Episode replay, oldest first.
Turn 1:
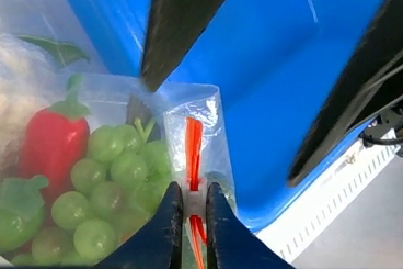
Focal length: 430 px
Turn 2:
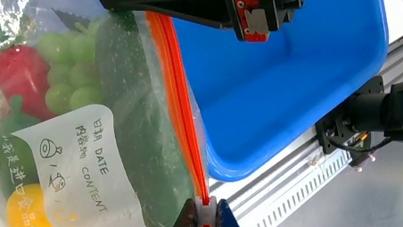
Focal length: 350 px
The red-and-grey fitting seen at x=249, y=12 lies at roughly 125mm from the camera.
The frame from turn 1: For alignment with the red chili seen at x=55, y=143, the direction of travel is left.
